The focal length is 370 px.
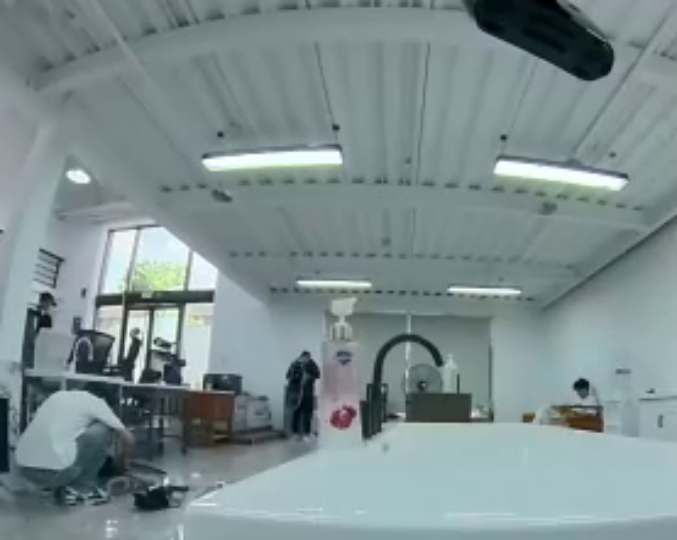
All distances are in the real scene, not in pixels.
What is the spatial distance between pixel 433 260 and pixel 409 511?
514.1 cm

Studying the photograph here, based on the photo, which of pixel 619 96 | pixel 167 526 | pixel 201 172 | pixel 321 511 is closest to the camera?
pixel 321 511

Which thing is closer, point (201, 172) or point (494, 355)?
point (201, 172)

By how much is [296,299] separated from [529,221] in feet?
11.887

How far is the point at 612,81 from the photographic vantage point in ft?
6.923

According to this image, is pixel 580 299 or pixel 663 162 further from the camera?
pixel 580 299

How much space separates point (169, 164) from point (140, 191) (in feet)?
1.602

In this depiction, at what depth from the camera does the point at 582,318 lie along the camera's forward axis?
463.7 centimetres

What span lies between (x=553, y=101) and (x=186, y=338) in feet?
19.021

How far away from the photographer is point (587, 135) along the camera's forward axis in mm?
2532

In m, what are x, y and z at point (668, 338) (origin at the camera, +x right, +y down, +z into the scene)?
(3.497, 0.538, 2.923)

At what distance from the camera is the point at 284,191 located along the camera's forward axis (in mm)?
4059

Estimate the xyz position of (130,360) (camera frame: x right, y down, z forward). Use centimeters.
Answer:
(-245.2, 92.8, 412.0)

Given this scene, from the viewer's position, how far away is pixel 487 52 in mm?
2241

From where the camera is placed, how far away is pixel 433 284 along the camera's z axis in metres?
5.105

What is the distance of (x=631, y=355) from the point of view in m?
3.467

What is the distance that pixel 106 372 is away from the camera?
11.268ft
